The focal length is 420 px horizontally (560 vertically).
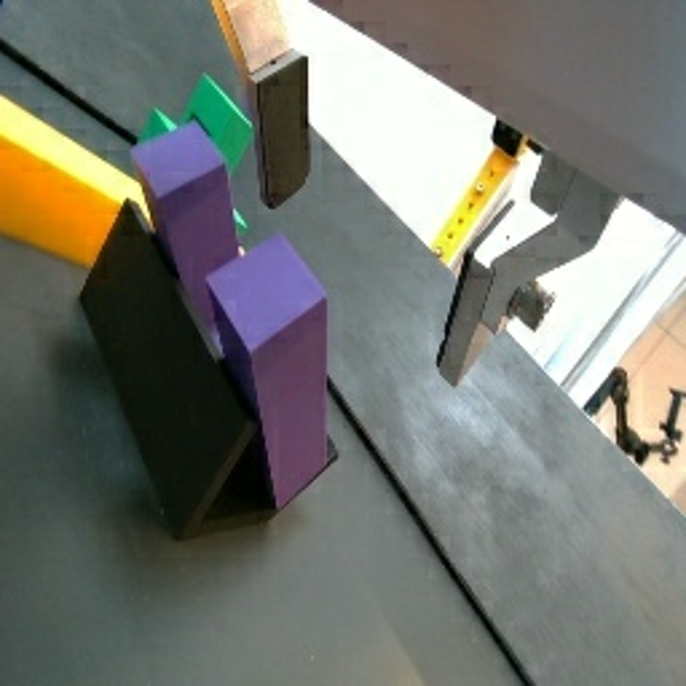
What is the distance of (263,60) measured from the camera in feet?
0.444

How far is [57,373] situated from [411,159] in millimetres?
585

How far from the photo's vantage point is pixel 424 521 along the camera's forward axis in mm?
349

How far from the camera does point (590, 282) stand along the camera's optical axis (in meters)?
0.495

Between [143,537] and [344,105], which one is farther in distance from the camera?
[344,105]

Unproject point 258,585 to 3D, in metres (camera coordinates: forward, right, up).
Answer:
(0.178, -0.032, -0.077)

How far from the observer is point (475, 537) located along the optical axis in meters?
0.344

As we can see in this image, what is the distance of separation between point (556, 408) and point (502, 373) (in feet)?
0.184

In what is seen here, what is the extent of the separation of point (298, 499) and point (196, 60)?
0.472 m

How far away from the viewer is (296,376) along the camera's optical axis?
0.153 metres

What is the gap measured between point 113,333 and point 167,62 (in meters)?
0.400

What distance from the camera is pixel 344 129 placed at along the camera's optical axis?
27.07 inches

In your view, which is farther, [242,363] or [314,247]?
[314,247]

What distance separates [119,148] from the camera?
429 millimetres

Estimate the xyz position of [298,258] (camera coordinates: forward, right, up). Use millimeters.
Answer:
(148, -13, 23)

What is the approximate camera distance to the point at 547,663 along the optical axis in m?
0.304

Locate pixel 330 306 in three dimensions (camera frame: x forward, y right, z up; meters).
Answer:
(0.457, -0.004, 0.032)

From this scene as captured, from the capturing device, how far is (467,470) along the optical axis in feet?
1.223

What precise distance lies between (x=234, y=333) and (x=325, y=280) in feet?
1.130

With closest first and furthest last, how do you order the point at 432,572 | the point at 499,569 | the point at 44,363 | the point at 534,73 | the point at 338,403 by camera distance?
1. the point at 534,73
2. the point at 44,363
3. the point at 432,572
4. the point at 499,569
5. the point at 338,403

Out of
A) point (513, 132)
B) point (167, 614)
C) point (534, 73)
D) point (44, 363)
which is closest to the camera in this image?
point (534, 73)

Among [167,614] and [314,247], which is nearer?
[167,614]

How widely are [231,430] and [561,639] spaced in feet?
0.975
